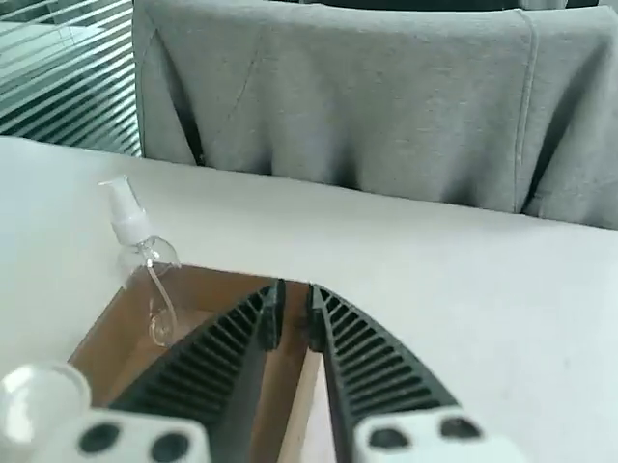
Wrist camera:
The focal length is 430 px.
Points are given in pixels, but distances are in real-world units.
### How far from point <546, 249> is point <505, 169>? A rough figure will do.
about 90 millimetres

### Measure the straight-line distance from point <160, 140> to point <519, 398>. A rough figure will do.
about 490 millimetres

### What is the distance between the camera and point <519, 398>? A rough figure will do.
about 313 millimetres

### Between point <199, 60> and point <160, 140>, which is nearer the lens?
point <199, 60>

### Could you estimate how far point <546, 249> is from the camera? A rough figure will do.
about 427 millimetres

### need distance point <199, 60> to point <75, 166>
A rough figure will do.
about 242 millimetres

